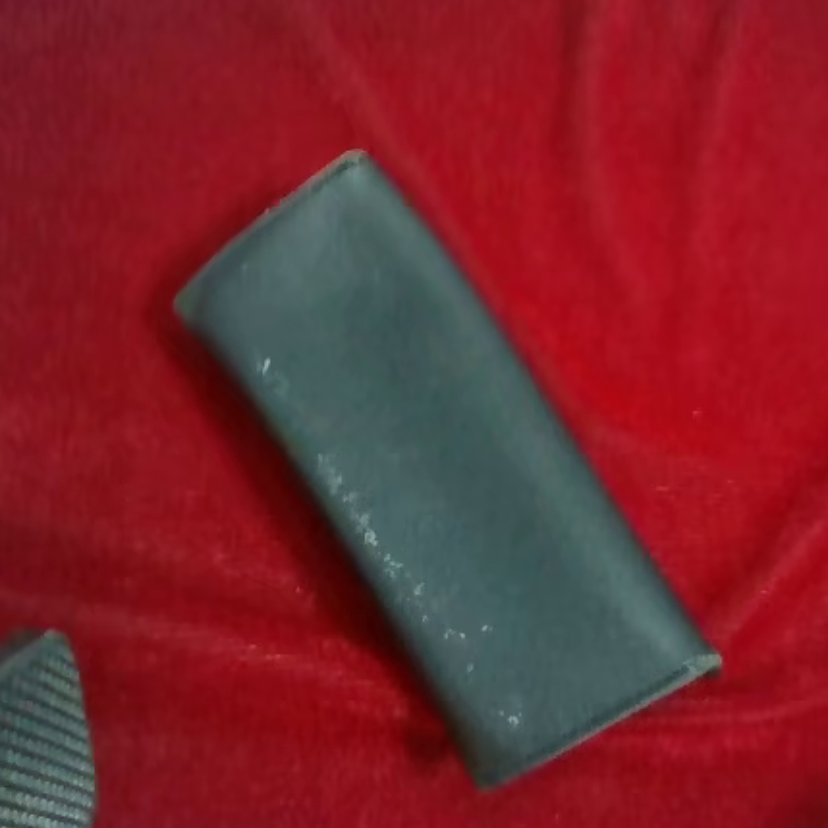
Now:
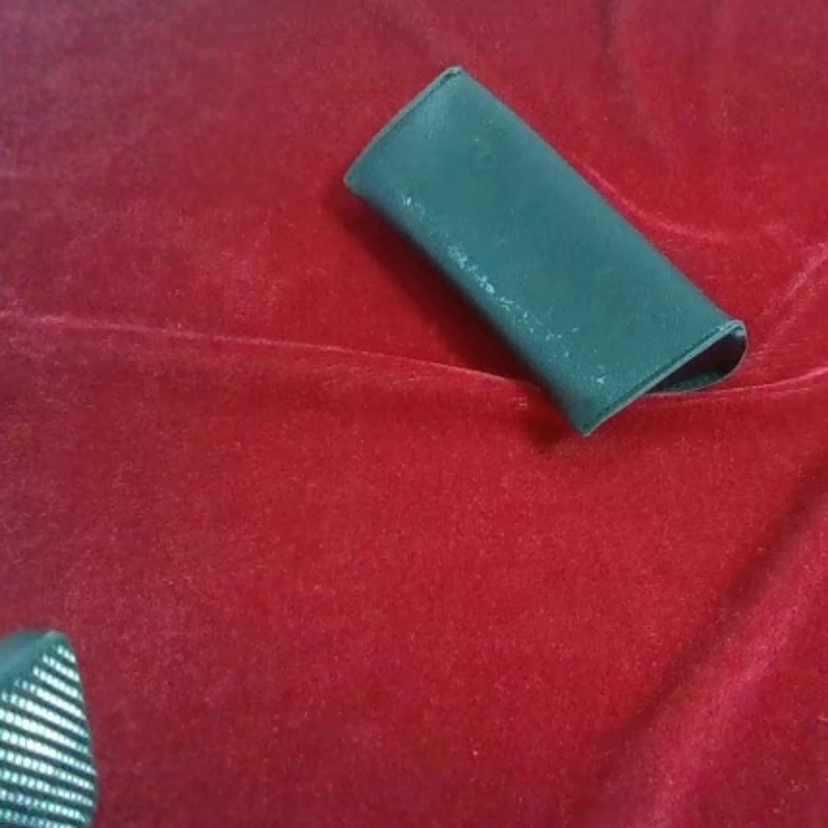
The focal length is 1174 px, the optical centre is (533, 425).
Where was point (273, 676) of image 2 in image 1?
out of view
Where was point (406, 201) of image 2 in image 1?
[261, 365]
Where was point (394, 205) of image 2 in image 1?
[244, 365]
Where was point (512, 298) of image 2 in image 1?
[401, 559]
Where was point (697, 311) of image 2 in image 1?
[658, 637]
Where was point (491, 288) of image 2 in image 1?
[372, 537]
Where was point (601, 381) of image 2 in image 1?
[515, 720]
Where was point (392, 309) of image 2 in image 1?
[228, 511]
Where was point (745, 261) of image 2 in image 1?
[720, 477]
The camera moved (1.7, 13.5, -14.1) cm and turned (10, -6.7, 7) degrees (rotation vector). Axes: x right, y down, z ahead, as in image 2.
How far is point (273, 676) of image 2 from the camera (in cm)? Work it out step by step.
Same point in image 1: out of view, so can't triangulate
Depth ≈ 38.0 cm
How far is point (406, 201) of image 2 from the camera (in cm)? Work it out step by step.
Same point in image 1: (261, 365)
Lens distortion: small
Without the rotation = (261, 365) rotated by (-10, 6.7, -7) degrees = (408, 595)
Shift in y = 595 − 201 = 394 px
Pixels from centre = 595 − 425 = 170 px
Depth = (focal length × move down − pixels from centre × move ahead) / shift = (1174 × 13.5 − 170 × (-14.1)) / 394 = (15849 − (-2397)) / 394 = 18246 / 394 = 46.3 cm
